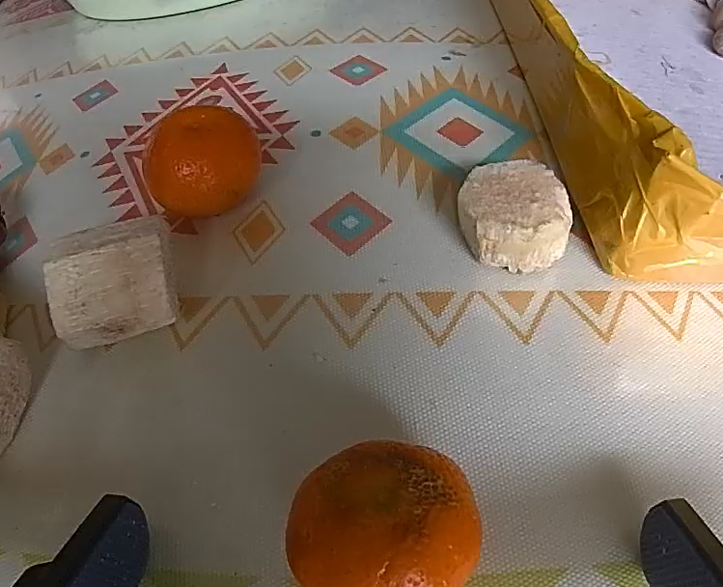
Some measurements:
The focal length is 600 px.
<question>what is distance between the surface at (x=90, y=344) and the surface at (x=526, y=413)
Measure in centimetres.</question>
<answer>They're about 10.4 cm apart.</answer>
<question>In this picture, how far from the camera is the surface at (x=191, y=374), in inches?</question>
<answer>About 5.4 in from the camera.</answer>
